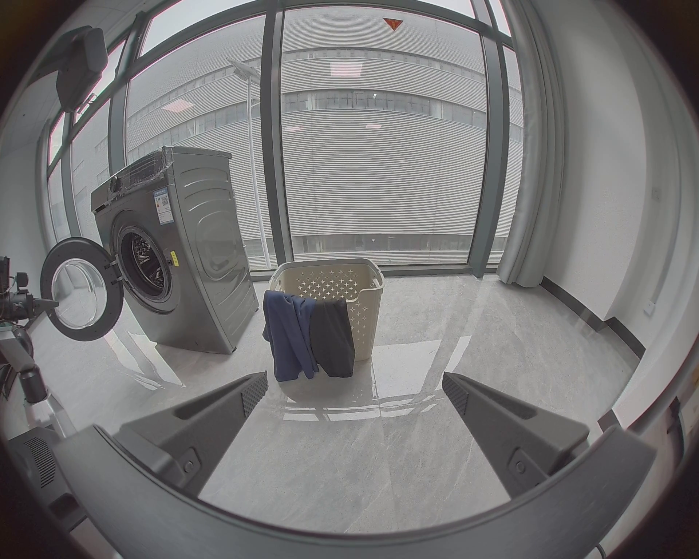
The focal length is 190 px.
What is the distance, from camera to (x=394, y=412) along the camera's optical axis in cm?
53.8

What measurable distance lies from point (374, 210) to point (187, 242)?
108.7cm

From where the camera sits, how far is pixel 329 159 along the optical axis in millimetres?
1072

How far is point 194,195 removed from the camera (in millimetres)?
505

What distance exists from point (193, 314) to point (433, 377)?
97.8 centimetres

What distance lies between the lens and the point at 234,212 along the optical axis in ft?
2.548

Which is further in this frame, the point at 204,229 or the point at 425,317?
the point at 425,317

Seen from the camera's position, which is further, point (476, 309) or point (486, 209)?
point (486, 209)

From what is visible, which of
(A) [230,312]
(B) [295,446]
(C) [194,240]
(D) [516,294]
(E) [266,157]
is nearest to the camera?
(B) [295,446]

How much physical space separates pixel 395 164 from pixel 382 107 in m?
0.388

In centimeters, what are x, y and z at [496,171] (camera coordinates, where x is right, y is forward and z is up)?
(100.9, 99.5, 75.0)

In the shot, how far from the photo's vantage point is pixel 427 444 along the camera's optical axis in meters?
0.430

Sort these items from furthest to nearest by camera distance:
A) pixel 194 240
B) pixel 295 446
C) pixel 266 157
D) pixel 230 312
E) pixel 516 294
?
pixel 516 294 → pixel 266 157 → pixel 230 312 → pixel 194 240 → pixel 295 446

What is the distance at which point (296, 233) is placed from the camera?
4.235 ft

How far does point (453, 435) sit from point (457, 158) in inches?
61.12

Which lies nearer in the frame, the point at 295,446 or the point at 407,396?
the point at 295,446

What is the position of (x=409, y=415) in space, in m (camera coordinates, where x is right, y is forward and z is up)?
(0.195, 0.524, -0.453)

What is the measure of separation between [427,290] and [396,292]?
0.216 m

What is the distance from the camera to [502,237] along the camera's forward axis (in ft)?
4.196

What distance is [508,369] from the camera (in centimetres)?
62.2

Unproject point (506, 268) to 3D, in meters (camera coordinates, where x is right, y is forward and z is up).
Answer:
(1.192, 1.188, 0.083)

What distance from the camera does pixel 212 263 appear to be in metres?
0.631

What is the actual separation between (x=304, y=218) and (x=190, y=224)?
0.813 meters
